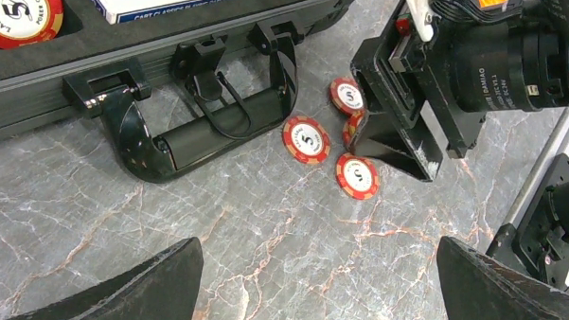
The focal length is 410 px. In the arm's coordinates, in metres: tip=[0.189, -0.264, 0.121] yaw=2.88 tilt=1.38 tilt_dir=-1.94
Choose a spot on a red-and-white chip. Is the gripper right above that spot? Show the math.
Red-and-white chip: pixel (305, 136)
Spot straight below the gripper: (224, 306)
Offset right in the picture ≈ 0.046 m
Offset up in the picture ≈ 0.129 m
Picture right, in the arm's axes = (cos(yaw), sin(yaw)) = (cos(2.88), sin(2.88)) = (-0.966, 0.259)
Picture up, in the arm's axes = (-sin(yaw), cos(yaw)) = (-0.259, -0.966)
Move = offset right * picture right + offset up * picture up = 0.046 * (-0.966, 0.259) + 0.129 * (-0.259, -0.966) = (-0.078, -0.113) m
Target = tip + move = (0.189, -0.264) + (-0.078, -0.113) = (0.111, -0.377) m
Distance to move = sqrt((-0.078)^2 + (-0.113)^2) = 0.137 m
Lined up (within 0.02 m)? 0.137 >= 0.02, so no
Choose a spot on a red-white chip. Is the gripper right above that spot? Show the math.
Red-white chip: pixel (344, 91)
Spot straight below the gripper: (224, 306)
Offset right in the picture ≈ 0.082 m
Offset up in the picture ≈ 0.188 m
Picture right, in the arm's axes = (cos(yaw), sin(yaw)) = (cos(2.88), sin(2.88)) = (-0.966, 0.259)
Picture up, in the arm's axes = (-sin(yaw), cos(yaw)) = (-0.259, -0.966)
Move = offset right * picture right + offset up * picture up = 0.082 * (-0.966, 0.259) + 0.188 * (-0.259, -0.966) = (-0.128, -0.160) m
Target = tip + move = (0.189, -0.264) + (-0.128, -0.160) = (0.061, -0.424) m
Distance to move = sqrt((-0.128)^2 + (-0.160)^2) = 0.205 m
Lined up (within 0.02 m)? 0.205 >= 0.02, so no
